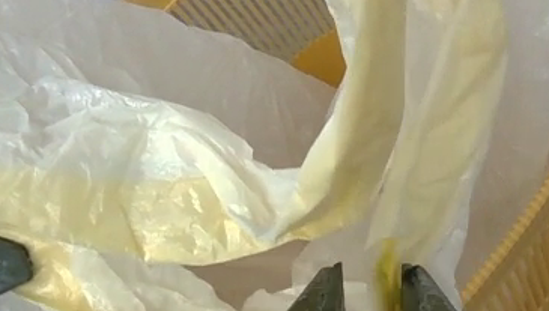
Estimate how far from the lens the surface at column 477, row 110 is. Roughly is fine.
159 millimetres

Estimate how far from the lens the surface at column 29, row 42 is. Roughly is fine.
232 millimetres

Estimate how far from the lens the surface at column 128, row 21 is. Roughly is fine.
267 millimetres

Estimate how far from the lens the surface at column 125, row 181 is. Roughly is fine.
195 millimetres

Estimate how far from the lens the surface at column 155, row 132 is. Roughly is fine.
191 millimetres

Estimate how far from the lens the surface at column 527, row 211 is. Roughly is fine.
198 millimetres

I need to know: is the surface at column 179, row 280 over 160 millimetres from the camera?
yes

need distance the surface at column 128, row 21 to the surface at column 527, row 211
Roughly is fine.
167 millimetres

